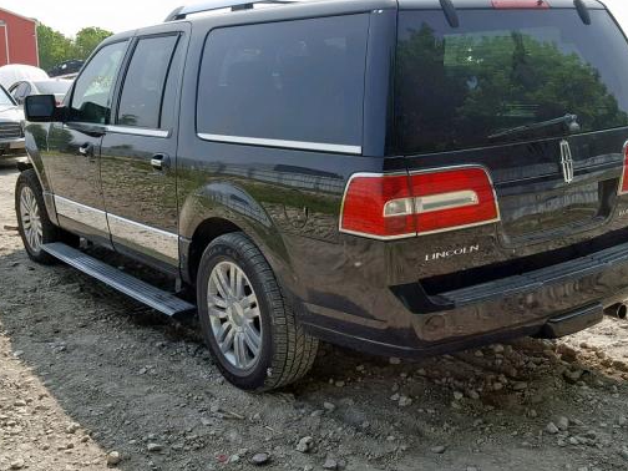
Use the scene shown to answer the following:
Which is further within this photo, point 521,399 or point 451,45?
point 521,399

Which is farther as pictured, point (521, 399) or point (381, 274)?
point (521, 399)

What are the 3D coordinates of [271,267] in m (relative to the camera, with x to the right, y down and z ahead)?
(-0.21, 0.15, 3.68)

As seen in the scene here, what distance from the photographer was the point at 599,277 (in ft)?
11.4

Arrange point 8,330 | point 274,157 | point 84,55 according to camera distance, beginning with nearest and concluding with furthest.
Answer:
1. point 274,157
2. point 8,330
3. point 84,55

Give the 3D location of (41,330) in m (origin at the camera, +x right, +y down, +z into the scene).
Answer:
(-1.81, 0.63, 5.11)

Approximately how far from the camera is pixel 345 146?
10.4 feet

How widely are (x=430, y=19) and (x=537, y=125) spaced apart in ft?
2.19

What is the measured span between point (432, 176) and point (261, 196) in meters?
0.96

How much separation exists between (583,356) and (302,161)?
83.5 inches

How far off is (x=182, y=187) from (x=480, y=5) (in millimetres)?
1887

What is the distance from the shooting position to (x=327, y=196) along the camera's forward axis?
3229mm

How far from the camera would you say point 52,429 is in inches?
148

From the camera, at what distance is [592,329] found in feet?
15.6

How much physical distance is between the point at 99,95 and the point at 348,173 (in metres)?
2.85

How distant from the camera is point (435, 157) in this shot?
9.90ft

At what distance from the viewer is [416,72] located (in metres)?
3.05

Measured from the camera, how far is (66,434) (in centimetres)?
371

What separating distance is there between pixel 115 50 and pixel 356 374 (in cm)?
281

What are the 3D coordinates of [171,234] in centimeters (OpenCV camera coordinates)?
(-83, 0, 447)

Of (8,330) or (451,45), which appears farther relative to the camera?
(8,330)

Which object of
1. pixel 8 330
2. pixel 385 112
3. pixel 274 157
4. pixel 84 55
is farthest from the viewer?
pixel 84 55

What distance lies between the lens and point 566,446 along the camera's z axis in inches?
132
